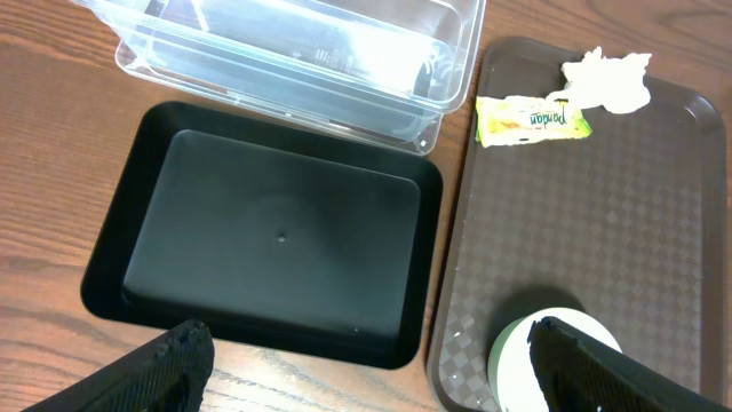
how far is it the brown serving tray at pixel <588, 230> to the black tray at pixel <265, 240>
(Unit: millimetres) That's roughly 331mm.
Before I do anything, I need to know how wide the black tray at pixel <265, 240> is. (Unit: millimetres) 196mm
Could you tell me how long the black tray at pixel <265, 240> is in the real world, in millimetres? Maybe 277mm.
